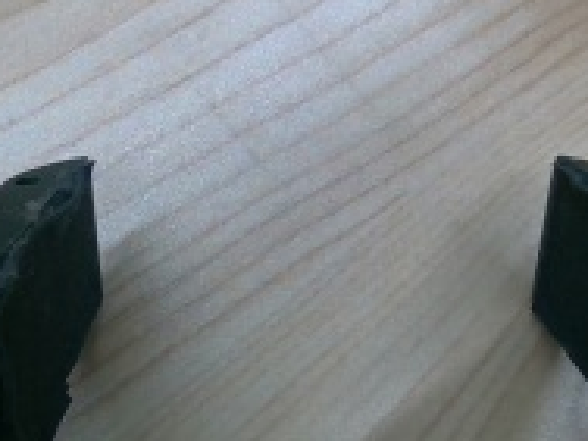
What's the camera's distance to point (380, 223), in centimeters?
Roughly 10.8 centimeters.
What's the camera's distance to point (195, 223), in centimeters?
Roughly 10.7 centimeters.
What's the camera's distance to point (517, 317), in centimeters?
Roughly 10.4 centimeters.
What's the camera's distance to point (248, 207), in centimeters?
Roughly 10.8 centimeters.
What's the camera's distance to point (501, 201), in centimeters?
Roughly 11.0 centimeters.
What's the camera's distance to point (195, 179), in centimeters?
Roughly 11.0 centimeters.
